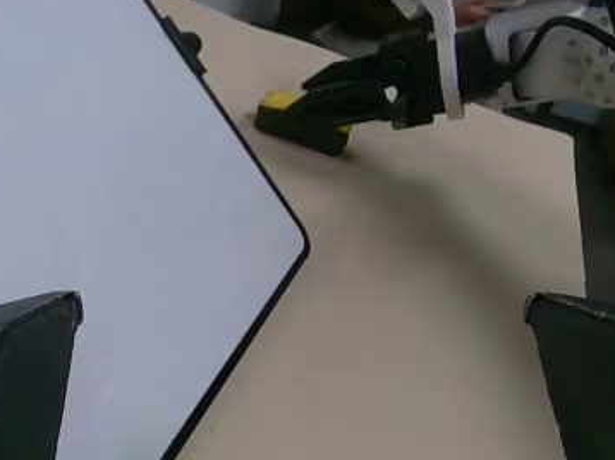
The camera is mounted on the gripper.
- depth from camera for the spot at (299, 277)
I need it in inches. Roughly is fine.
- It's about 14 inches away.
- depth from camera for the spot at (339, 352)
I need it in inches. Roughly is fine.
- It's about 12 inches away.
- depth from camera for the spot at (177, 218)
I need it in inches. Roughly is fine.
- It's about 11 inches away.
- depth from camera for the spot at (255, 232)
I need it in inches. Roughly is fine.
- It's about 13 inches away.
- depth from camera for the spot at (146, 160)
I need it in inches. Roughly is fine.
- It's about 11 inches away.
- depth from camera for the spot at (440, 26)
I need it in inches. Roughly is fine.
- It's about 17 inches away.
